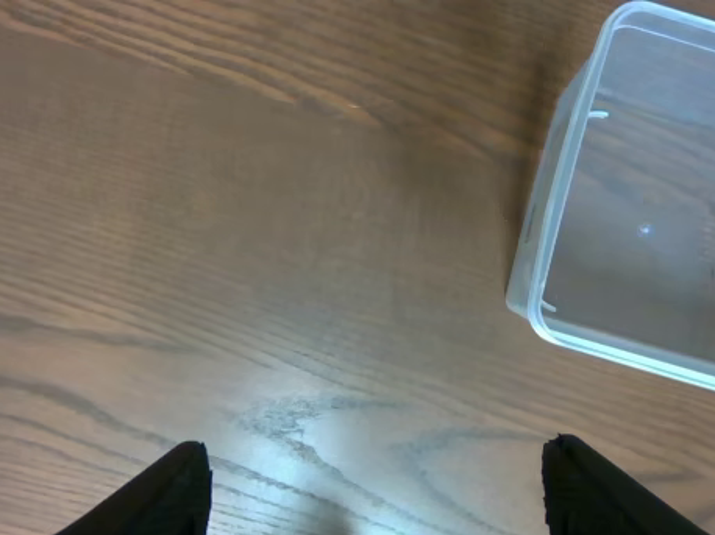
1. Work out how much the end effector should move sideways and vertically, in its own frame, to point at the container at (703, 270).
Shift 22.1 centimeters right and 8.0 centimeters down.
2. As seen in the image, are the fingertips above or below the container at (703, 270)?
In the image, the fingertips are below the container at (703, 270).
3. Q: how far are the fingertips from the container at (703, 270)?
35.0 centimeters in a straight line.
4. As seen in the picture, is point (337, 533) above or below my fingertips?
In the picture, point (337, 533) is below the fingertips.
